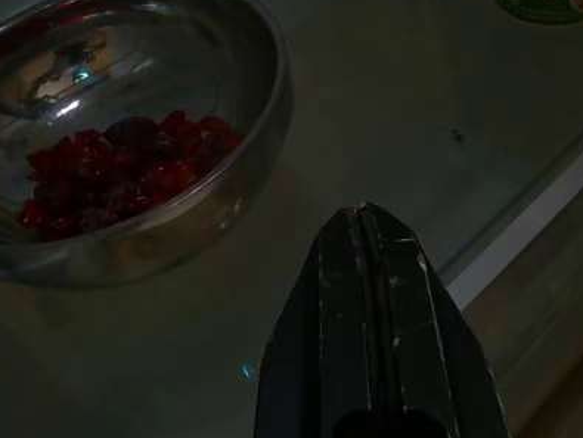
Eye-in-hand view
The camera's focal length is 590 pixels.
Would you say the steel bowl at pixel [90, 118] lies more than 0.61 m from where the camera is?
No
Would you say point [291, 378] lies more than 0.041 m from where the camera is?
Yes
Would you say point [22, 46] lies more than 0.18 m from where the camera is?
Yes
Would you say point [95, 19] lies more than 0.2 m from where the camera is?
Yes
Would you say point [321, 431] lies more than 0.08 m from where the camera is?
No
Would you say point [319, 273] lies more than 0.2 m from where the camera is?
No
